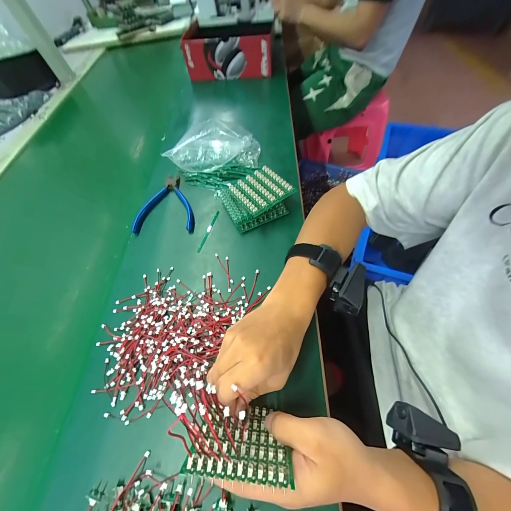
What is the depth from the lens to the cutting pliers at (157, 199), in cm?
41.7
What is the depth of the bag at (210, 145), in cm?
45.1
